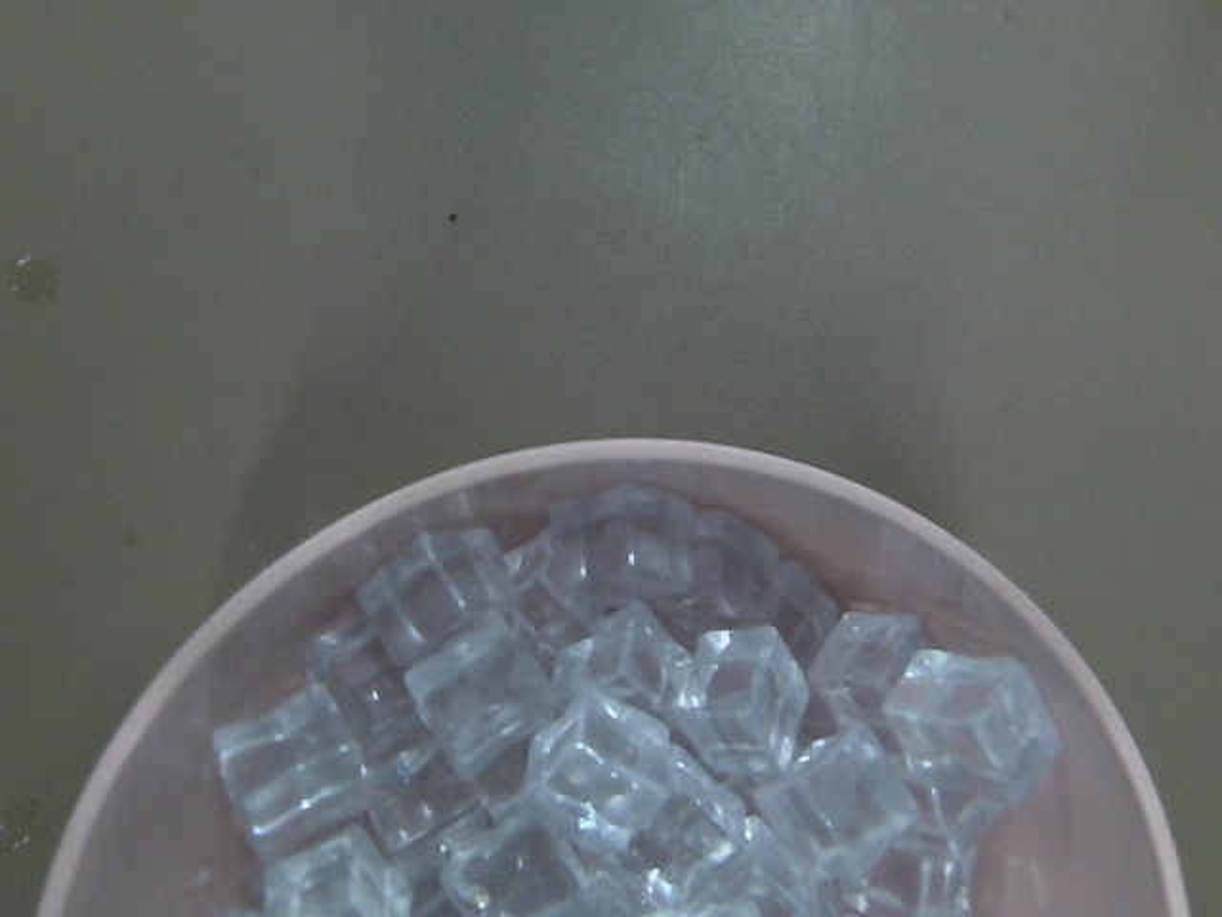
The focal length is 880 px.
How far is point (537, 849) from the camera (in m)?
0.184
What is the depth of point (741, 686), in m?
0.192
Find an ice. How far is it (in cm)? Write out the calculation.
Location: (291, 763)
Edges: (265, 714), (325, 832)
Span in the image = sqrt((325 - 265)^2 + (832 - 714)^2) = 132 px
Real span ≈ 2.7 cm
Depth = focal length * real span / span in the image = 880 * 2.7 / 132 = 18.0 cm
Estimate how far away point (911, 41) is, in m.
0.258
